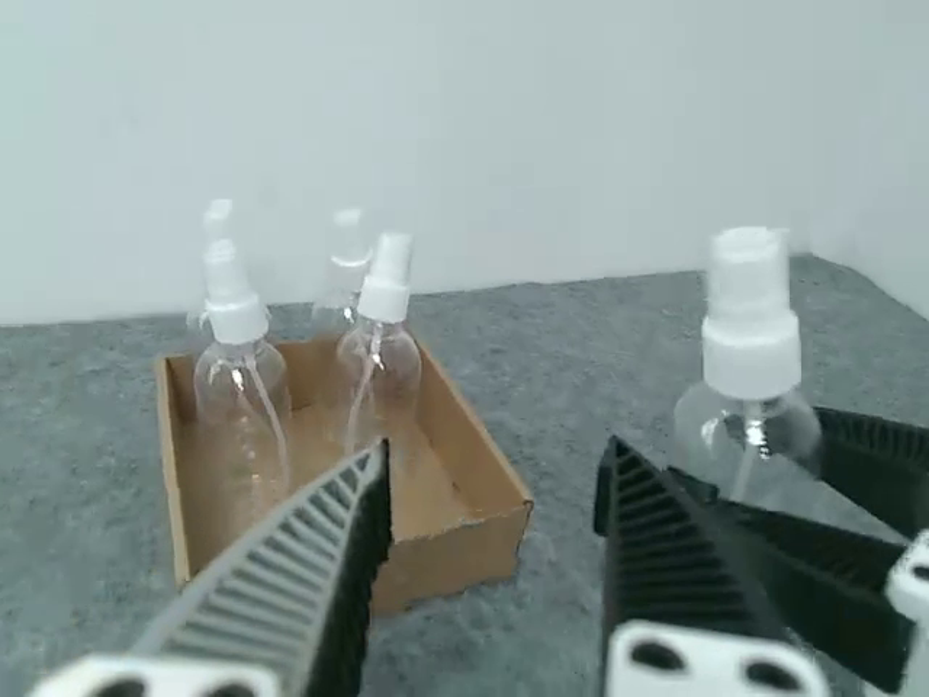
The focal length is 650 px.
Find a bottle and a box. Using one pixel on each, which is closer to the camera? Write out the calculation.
Bottle: pixel (240, 373), depth ≈ 32.0 cm
Box: pixel (462, 504), depth ≈ 39.7 cm
Comparison: 32.0 < 39.7
Answer: bottle
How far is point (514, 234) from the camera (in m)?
0.640
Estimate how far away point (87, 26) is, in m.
0.429
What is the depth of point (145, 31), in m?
0.443
